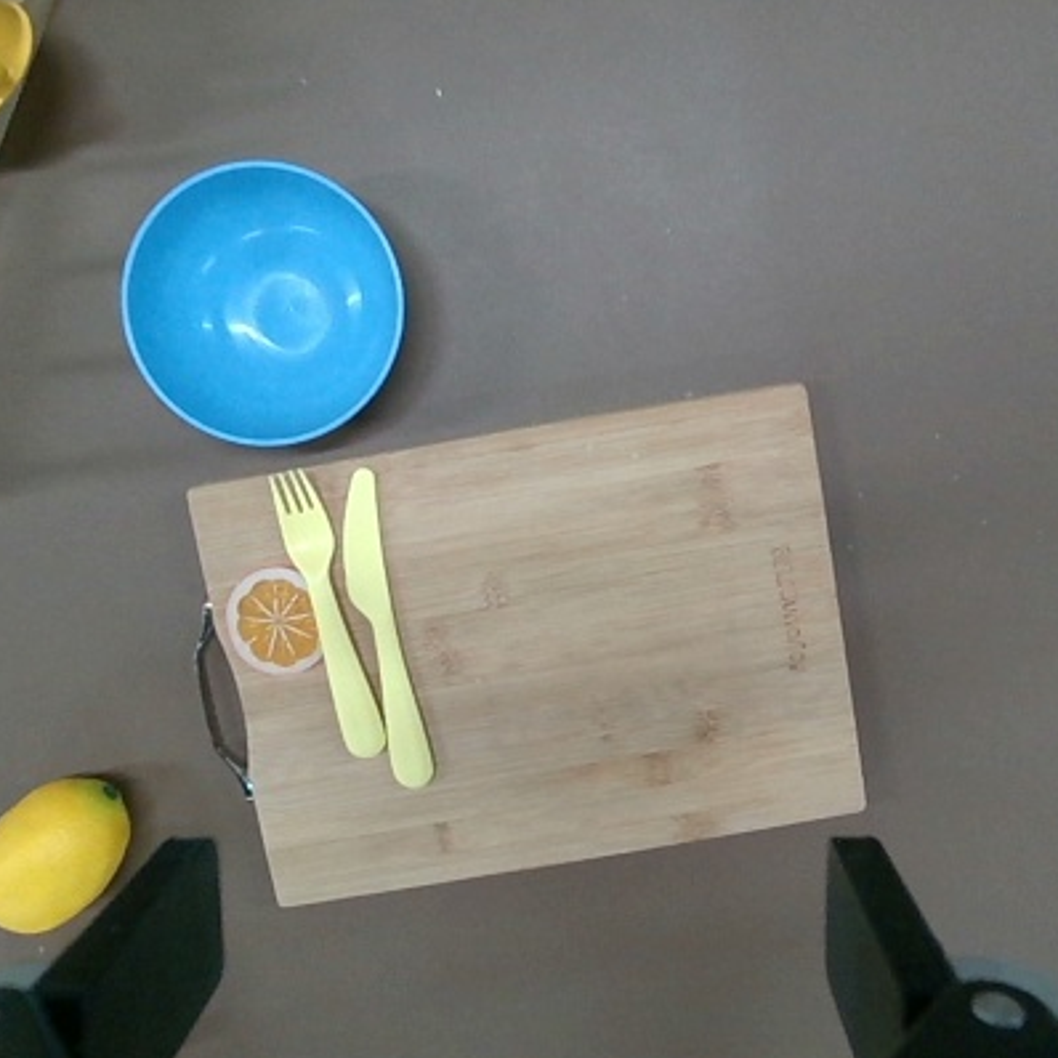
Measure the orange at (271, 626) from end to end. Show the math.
Physical span ≈ 5.5 cm
Opposite edges: (258, 573), (283, 673)
Span in pixels = sqrt((283 - 258)^2 + (673 - 573)^2) = 103 px
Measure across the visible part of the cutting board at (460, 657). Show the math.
Physical span ≈ 32.3 cm
Opposite edges: (239, 693), (835, 598)
Span in pixels = sqrt((835 - 239)^2 + (693 - 598)^2) = 604 px
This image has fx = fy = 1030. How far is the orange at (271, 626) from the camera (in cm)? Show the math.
Distance from the camera = focal length * physical span / span in pixels = 1030 * 5.5 / 103 = 55.0 cm
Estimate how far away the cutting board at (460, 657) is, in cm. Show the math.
Distance from the camera = focal length * physical span / span in pixels = 1030 * 32.3 / 604 = 55.1 cm
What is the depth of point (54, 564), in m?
0.558
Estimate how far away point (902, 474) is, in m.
0.557
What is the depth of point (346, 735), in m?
0.551
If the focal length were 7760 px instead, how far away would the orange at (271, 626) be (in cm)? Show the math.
Distance from the camera = focal length * physical span / span in pixels = 7760 * 5.5 / 103 = 414.4 cm
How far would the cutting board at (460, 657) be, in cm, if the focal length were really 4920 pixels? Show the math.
Distance from the camera = focal length * physical span / span in pixels = 4920 * 32.3 / 604 = 263.1 cm
